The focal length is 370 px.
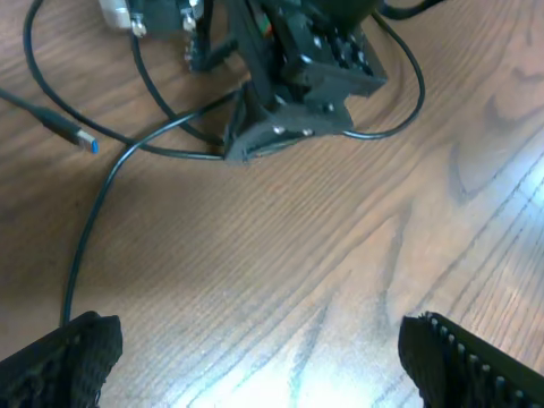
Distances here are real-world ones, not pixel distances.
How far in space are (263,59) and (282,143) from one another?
73mm

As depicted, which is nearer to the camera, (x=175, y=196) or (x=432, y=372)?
(x=432, y=372)

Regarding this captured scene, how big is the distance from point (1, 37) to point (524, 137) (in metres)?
0.46

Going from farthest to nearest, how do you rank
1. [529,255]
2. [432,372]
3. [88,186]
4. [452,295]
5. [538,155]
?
[538,155] > [529,255] > [452,295] > [88,186] > [432,372]

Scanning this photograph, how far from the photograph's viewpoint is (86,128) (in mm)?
246

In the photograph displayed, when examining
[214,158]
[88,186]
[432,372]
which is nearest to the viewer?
[432,372]

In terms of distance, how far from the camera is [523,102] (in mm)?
387

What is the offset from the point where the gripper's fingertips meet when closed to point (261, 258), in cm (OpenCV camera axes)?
(-0.4, 0.4, 16.1)

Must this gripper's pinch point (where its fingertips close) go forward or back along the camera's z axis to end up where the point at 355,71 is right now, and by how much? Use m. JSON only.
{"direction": "forward", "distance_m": 0.078}

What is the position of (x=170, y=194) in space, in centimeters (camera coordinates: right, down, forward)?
(-6.9, -0.7, 25.0)

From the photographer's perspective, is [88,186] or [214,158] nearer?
[88,186]

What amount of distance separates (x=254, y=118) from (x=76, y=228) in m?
0.13

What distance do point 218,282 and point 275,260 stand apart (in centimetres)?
4.3

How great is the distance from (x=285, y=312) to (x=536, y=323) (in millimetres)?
223

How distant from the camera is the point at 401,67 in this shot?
349 millimetres

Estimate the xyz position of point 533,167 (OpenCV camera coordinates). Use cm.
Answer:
(25.6, -3.6, 36.4)

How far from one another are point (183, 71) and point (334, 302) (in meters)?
0.20

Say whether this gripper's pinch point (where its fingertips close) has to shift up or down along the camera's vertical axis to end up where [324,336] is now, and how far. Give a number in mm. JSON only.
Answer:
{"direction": "down", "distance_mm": 57}

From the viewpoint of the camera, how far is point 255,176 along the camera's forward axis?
27.3 centimetres

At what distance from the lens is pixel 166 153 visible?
0.26m

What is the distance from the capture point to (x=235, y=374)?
0.752 ft

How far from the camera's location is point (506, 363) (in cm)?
6.8

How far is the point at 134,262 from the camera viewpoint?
0.23m

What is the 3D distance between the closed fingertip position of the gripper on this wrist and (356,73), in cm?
13.0

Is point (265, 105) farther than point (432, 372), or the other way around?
point (265, 105)

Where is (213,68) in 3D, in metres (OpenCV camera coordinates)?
(-0.046, -0.106, 0.288)

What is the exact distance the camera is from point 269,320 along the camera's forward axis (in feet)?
0.81
